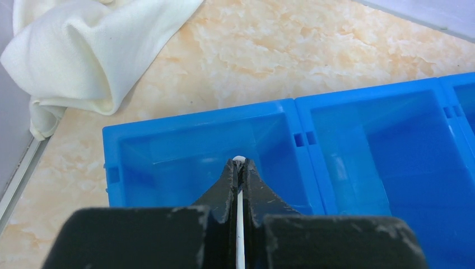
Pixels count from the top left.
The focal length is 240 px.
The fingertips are 14.4 cm off the table.
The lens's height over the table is 29.2 cm.
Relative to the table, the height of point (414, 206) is 4.1 cm.
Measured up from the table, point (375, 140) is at 1.9 cm.
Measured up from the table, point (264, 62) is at 0.0 cm.
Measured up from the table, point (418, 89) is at 11.1 cm.
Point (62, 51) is 8.9 cm above the table.
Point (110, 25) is 9.8 cm above the table.
